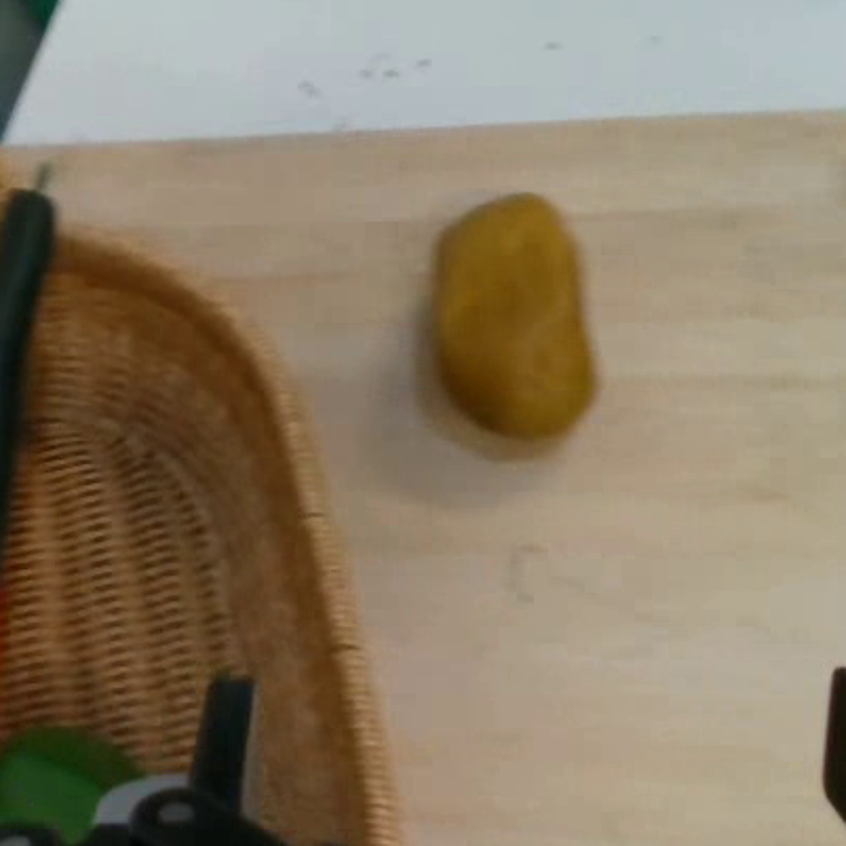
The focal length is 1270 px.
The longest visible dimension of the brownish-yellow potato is nine centimetres.
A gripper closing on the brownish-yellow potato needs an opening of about five centimetres.
